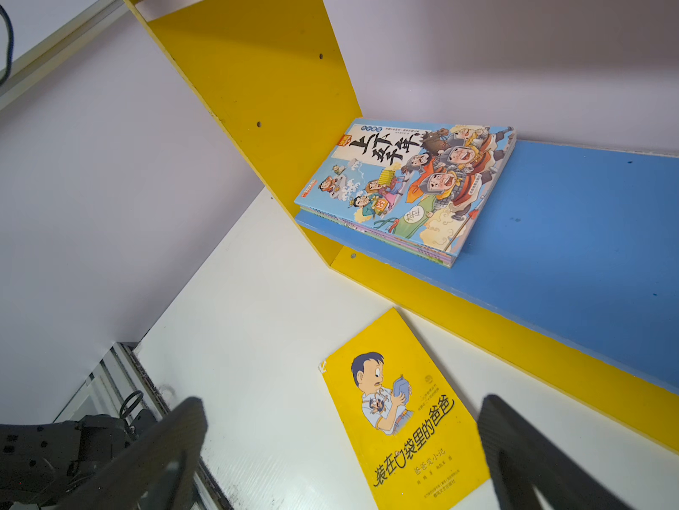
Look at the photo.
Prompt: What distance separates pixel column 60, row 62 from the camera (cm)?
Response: 44.6

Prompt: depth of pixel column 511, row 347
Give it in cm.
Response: 36.3

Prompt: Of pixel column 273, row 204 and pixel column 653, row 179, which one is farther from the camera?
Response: pixel column 273, row 204

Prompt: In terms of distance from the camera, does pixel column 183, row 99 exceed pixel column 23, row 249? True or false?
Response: true

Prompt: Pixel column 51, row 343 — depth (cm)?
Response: 56.6

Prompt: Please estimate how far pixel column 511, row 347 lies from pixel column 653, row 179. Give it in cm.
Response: 21.2

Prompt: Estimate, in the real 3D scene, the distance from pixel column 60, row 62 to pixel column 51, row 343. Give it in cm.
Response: 48.3

